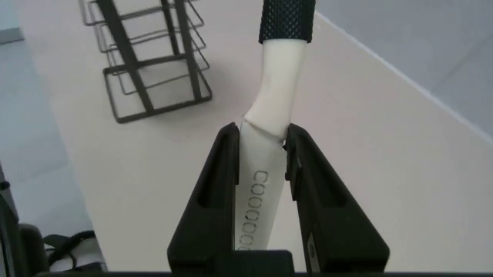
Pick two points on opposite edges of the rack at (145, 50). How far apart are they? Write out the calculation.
True size ≈ 15.9 cm
Edges: (107, 60), (201, 36)
Size in the image = √((201 - 107)² + (60 - 36)²) = 97 px
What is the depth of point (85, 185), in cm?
29.3
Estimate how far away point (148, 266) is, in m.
0.254
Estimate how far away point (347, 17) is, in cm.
50.0
